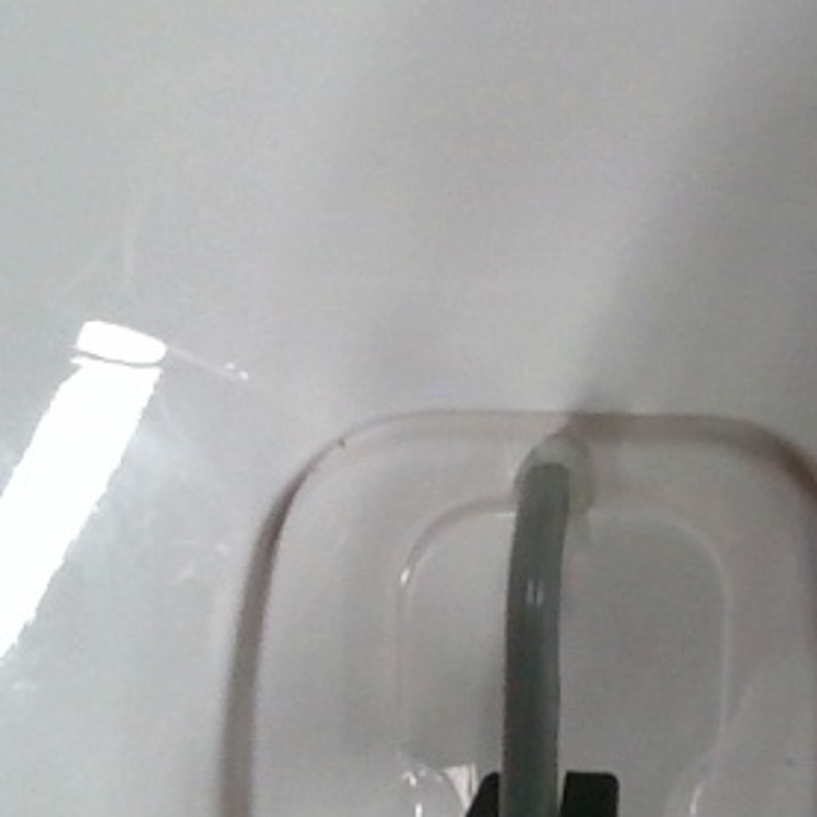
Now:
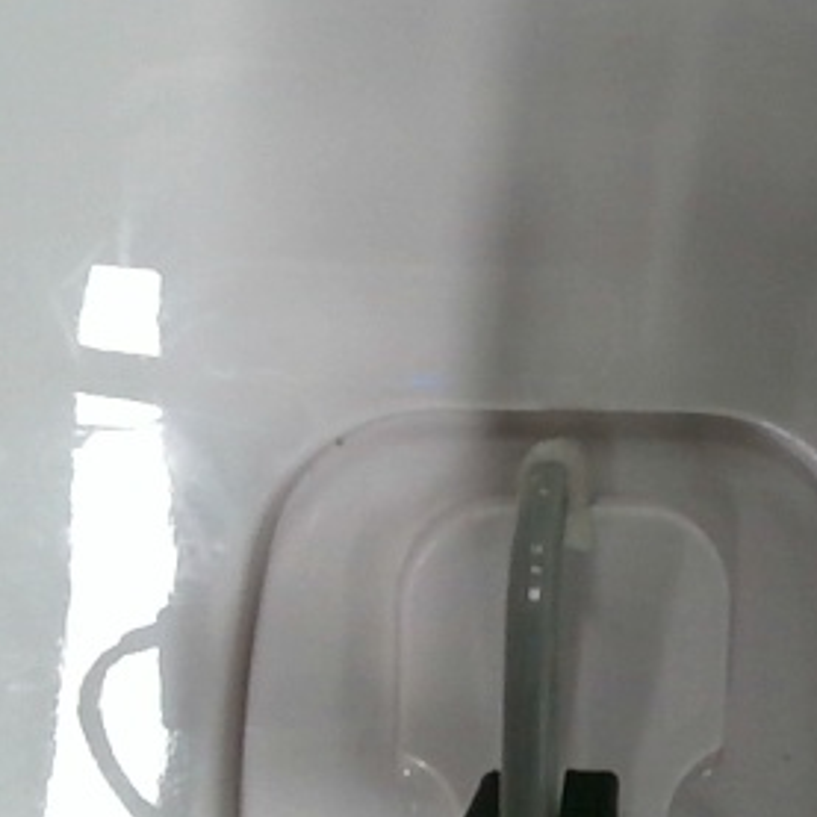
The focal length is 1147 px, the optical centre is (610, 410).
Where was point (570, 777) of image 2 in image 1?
on the gripper
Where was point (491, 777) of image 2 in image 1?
on the gripper
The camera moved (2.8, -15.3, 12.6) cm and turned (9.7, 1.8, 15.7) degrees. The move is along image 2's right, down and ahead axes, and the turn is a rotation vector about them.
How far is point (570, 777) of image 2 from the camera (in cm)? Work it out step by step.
In image 1: it moves with the camera, so can't triangulate
Depth by eye ≈ 15.9 cm
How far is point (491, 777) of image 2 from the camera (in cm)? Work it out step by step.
In image 1: it moves with the camera, so can't triangulate
Depth by eye ≈ 15.9 cm
